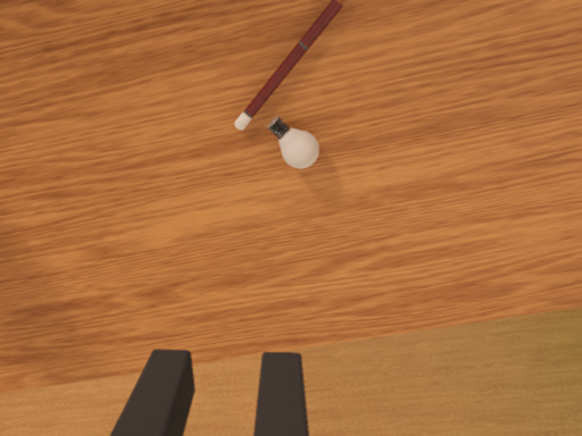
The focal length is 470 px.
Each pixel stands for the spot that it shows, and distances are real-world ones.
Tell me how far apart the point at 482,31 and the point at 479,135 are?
6.9cm

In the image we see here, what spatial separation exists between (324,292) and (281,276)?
3.9 cm

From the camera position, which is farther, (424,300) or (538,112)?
(424,300)

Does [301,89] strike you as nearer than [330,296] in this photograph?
Yes

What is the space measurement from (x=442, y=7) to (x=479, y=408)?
1.405 meters

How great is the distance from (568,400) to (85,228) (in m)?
1.499

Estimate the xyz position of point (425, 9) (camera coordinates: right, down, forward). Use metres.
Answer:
(0.084, -0.130, 0.293)

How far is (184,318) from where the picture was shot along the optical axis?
1.362 ft

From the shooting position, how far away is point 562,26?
0.964ft

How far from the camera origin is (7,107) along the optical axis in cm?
33.5

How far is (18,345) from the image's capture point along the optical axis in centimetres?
43.9

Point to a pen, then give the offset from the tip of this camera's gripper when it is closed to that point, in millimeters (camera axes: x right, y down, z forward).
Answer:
(289, 63), offset (14, -138, 191)

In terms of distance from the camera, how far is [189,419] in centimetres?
149.6

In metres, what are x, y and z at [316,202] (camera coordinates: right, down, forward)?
(0.019, -0.012, 0.357)

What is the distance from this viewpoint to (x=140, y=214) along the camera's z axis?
0.369m

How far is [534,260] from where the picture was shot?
371mm

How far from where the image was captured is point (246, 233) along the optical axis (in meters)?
0.373

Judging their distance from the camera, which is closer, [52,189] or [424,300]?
[52,189]

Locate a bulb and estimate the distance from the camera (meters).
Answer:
(294, 144), 0.313 meters
